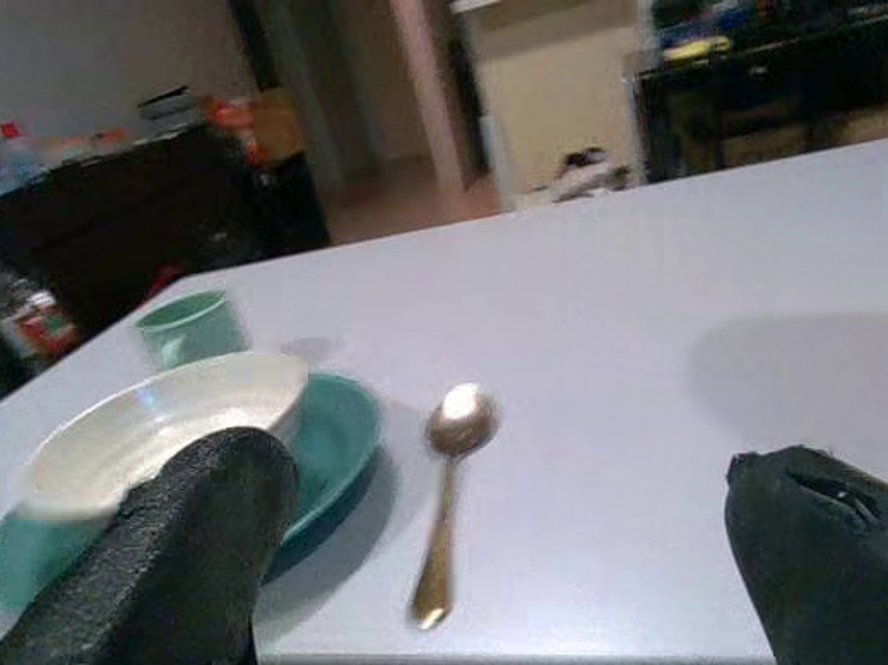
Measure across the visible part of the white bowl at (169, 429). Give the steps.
Real size ≈ 15.3 cm
Edges: (21, 488), (307, 376)
Size in the image = √((307 - 21)² + (488 - 376)²) = 307 px
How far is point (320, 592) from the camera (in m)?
0.327
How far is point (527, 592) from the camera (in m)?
0.295
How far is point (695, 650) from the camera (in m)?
0.251
